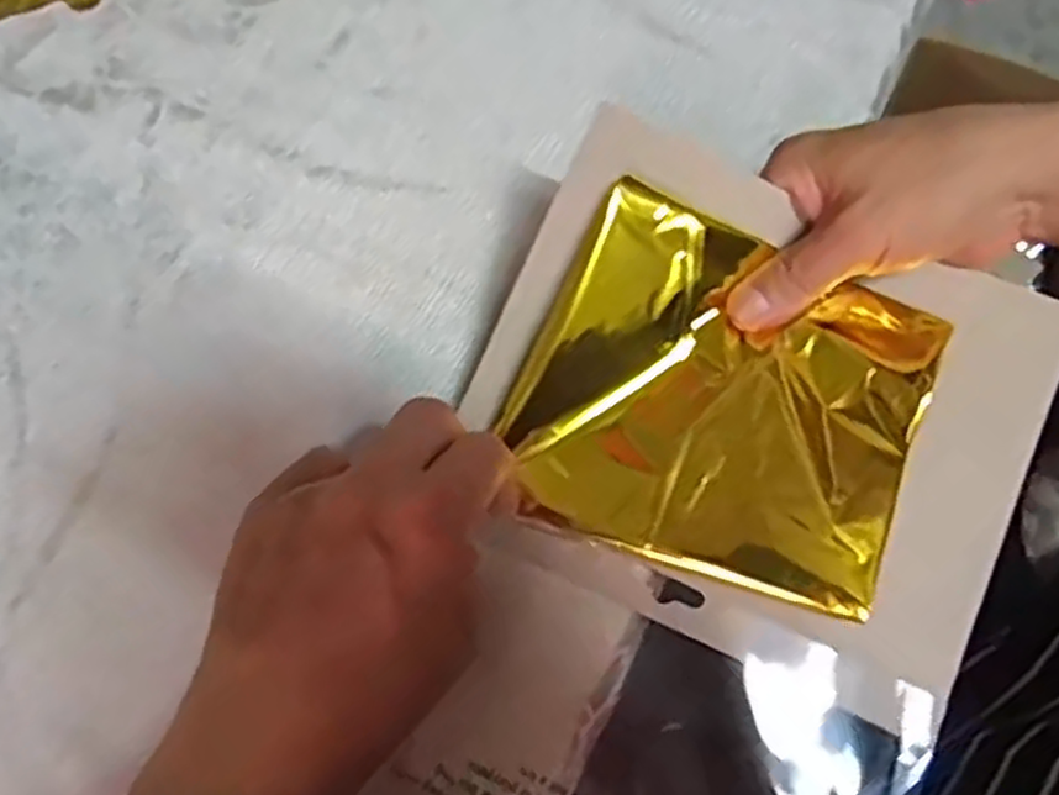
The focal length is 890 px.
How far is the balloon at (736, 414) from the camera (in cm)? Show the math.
Opposite edges: (537, 332), (897, 497)
True span ≈ 14.1 cm
Span in pixels = √((897 - 537)² + (497 - 332)²) = 396 px
Distance = focal length · true span / span in pixels = 890 · 14.1 / 396 = 31.7 cm
